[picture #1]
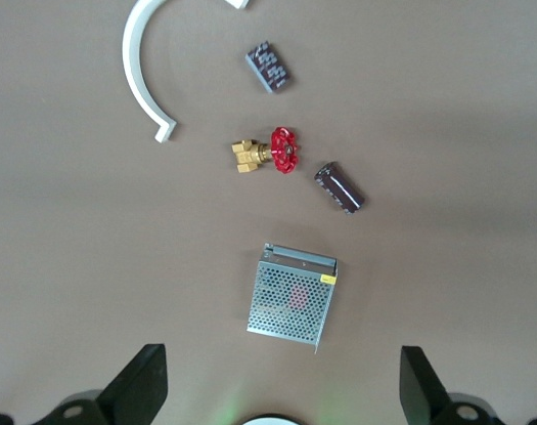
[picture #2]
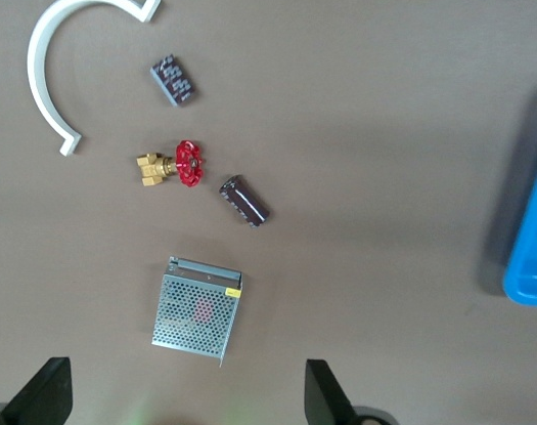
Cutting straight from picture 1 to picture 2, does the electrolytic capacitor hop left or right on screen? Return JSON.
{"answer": "left"}
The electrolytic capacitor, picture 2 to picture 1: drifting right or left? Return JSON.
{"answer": "right"}
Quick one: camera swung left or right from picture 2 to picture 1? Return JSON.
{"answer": "left"}
